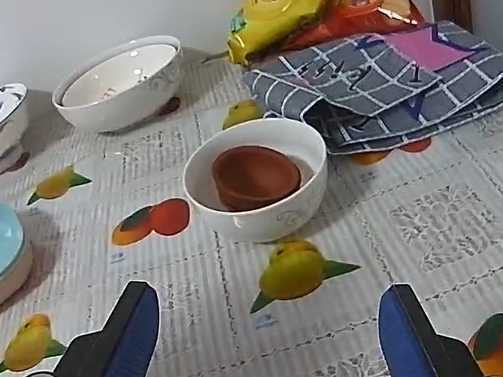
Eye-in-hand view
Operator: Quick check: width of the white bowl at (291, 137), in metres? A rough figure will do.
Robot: Close to 0.12 m.
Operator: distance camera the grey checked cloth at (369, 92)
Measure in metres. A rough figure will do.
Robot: 0.49 m, roughly.
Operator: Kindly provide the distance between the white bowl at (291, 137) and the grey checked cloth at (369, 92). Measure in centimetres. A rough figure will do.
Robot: About 12 cm.
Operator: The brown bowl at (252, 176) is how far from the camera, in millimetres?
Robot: The brown bowl at (252, 176) sits about 405 mm away.
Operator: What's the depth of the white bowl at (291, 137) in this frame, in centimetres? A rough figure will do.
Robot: Close to 43 cm.
